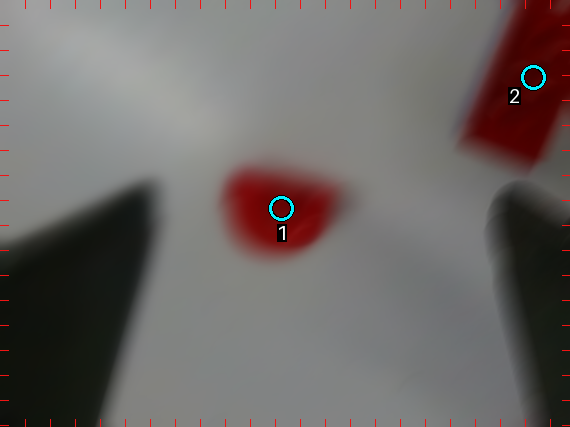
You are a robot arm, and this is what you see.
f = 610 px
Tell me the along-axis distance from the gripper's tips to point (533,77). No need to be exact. Something like 8 cm.
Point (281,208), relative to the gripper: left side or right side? Should be left.
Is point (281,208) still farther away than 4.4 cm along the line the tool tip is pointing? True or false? true
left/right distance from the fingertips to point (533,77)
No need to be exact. 8 cm to the right, more or less.
